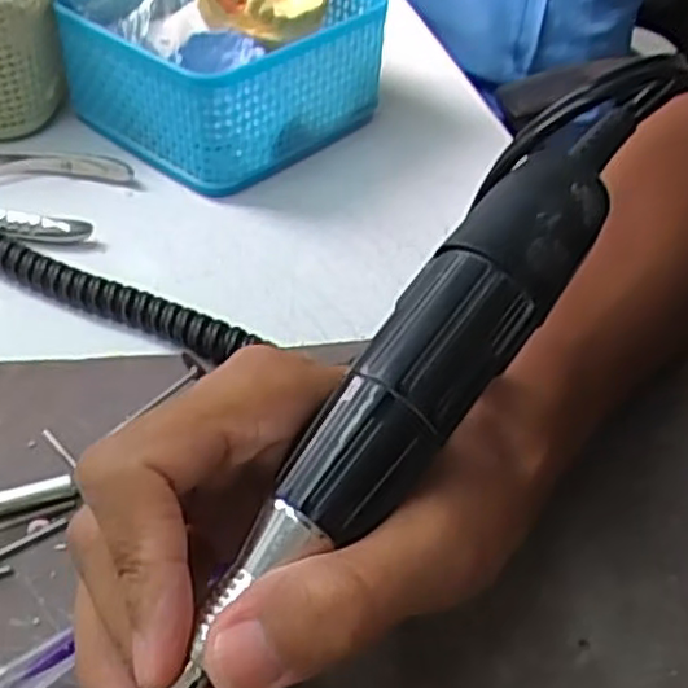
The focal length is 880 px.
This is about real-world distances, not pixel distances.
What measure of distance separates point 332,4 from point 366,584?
0.379 m

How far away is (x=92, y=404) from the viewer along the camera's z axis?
1.037 ft

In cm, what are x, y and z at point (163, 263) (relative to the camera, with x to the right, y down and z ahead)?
(-8.0, -3.5, 38.3)

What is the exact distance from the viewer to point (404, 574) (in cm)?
17.4

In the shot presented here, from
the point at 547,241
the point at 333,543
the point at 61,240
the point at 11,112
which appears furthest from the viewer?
the point at 11,112

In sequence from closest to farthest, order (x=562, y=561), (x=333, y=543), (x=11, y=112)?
(x=333, y=543), (x=562, y=561), (x=11, y=112)

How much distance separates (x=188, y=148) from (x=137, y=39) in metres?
0.083

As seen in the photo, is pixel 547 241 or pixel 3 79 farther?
pixel 3 79

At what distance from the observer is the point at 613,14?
43.41 inches

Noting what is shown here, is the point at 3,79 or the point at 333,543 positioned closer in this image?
the point at 333,543

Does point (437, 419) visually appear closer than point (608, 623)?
Yes

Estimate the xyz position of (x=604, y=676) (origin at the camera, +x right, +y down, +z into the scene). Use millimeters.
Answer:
(73, 94, 253)

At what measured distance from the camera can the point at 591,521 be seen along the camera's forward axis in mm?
291

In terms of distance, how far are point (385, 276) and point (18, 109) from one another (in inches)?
8.41

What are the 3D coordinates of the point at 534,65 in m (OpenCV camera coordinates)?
(0.226, -0.334, 1.082)

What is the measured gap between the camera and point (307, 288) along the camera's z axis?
1.237ft

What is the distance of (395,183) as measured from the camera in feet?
1.472

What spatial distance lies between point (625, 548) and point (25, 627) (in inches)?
7.34

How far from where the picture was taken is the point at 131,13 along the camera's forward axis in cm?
44.8

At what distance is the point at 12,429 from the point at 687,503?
0.234 metres

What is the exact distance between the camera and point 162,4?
467 mm

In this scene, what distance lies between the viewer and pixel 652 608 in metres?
0.271

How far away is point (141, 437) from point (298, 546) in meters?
0.039
